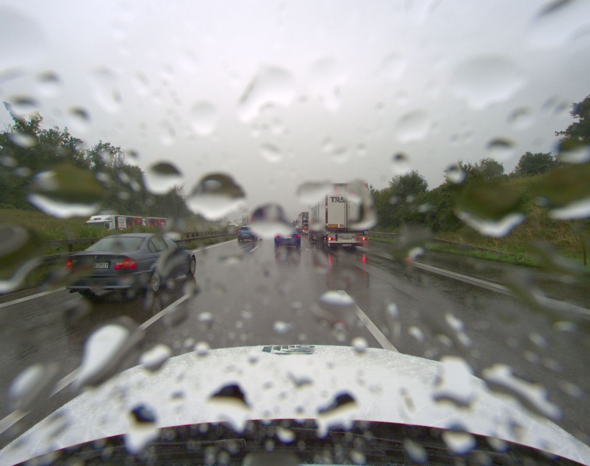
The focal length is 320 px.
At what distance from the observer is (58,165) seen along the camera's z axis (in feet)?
253

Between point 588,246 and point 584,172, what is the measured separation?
7.93 metres

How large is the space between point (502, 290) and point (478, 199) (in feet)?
59.9

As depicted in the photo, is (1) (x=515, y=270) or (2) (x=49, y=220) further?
(2) (x=49, y=220)

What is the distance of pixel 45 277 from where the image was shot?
8.87 meters

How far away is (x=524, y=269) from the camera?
1254cm

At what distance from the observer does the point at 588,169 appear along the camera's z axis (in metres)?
18.7

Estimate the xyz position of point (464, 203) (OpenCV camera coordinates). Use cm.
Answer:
(1245, -217, 2423)

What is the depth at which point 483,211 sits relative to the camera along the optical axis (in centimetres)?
2323

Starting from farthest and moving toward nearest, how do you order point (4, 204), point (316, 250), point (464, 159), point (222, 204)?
1. point (222, 204)
2. point (4, 204)
3. point (464, 159)
4. point (316, 250)

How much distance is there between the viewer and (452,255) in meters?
17.7

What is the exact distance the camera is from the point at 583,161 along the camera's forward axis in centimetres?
1898

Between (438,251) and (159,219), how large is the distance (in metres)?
42.6

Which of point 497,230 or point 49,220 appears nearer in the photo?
point 497,230

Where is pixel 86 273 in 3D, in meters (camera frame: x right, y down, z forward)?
(-4.14, 0.78, 6.25)

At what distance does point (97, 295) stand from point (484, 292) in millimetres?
7978

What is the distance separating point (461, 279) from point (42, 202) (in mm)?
75997

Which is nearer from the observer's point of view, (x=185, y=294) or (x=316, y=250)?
(x=185, y=294)

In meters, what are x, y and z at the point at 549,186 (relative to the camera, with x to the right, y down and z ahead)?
(15.07, -2.77, 19.63)

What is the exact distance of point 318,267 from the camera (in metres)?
19.7

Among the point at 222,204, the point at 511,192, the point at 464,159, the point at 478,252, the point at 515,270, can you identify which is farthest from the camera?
the point at 222,204

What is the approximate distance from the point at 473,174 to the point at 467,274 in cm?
1883

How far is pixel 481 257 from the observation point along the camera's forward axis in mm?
14842
